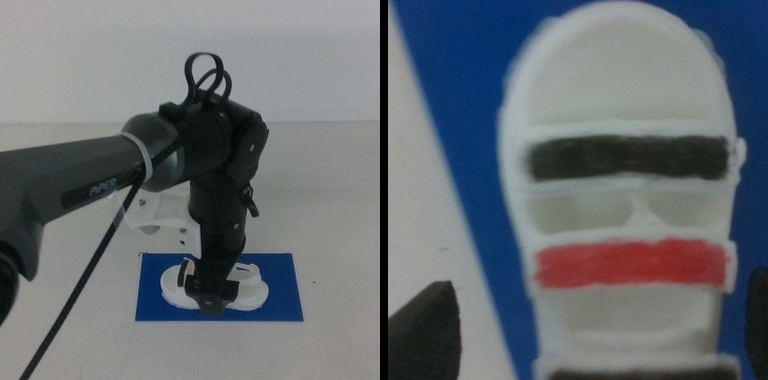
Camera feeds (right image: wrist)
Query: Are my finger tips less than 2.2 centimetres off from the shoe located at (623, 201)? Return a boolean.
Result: False
